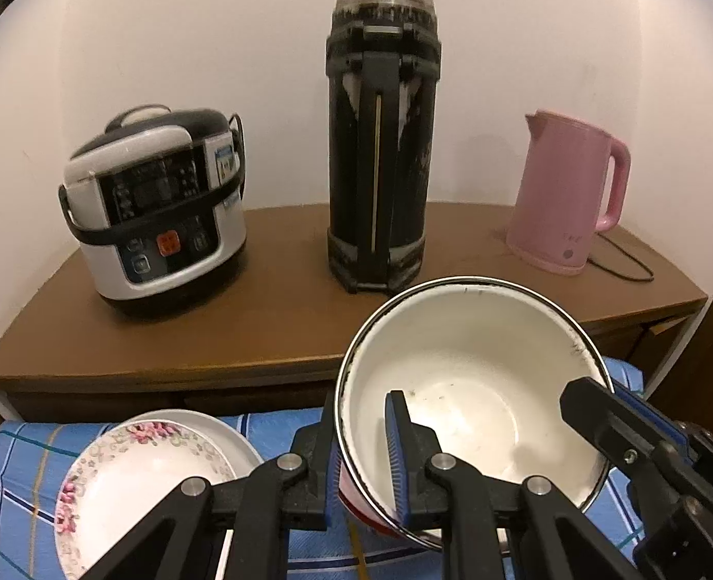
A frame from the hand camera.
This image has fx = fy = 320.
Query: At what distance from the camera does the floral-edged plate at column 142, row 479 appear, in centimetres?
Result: 17.5
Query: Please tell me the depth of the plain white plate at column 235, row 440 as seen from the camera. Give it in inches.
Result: 8.9
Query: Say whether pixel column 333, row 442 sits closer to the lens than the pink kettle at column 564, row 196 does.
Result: Yes
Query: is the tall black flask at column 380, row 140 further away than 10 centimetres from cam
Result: Yes
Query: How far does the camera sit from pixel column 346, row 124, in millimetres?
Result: 261
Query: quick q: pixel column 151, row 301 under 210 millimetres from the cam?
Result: No
